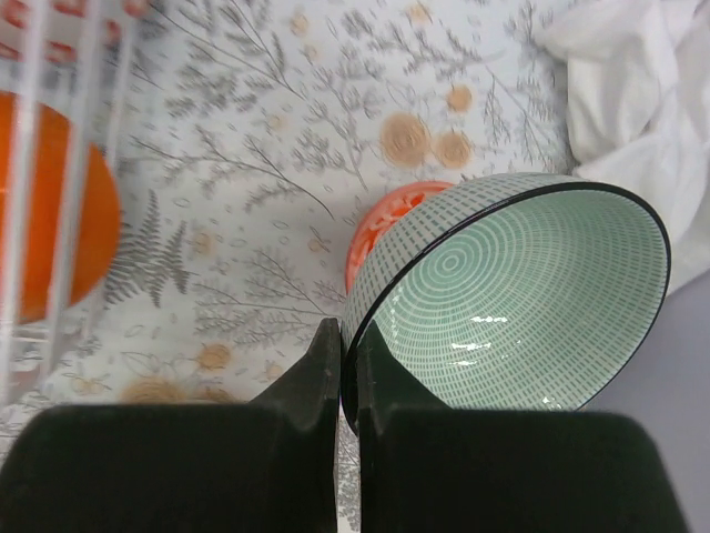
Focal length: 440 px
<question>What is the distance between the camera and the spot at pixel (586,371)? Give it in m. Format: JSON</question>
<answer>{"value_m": 0.169}</answer>
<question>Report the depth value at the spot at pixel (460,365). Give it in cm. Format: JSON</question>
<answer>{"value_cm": 18.1}</answer>
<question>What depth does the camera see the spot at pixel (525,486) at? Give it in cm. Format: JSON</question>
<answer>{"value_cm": 3.0}</answer>
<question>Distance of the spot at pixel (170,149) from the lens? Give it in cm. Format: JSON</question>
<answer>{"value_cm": 28.2}</answer>
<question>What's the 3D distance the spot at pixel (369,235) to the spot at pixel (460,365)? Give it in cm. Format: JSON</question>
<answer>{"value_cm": 10.9}</answer>
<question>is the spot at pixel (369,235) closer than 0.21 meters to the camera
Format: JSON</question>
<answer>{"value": false}</answer>
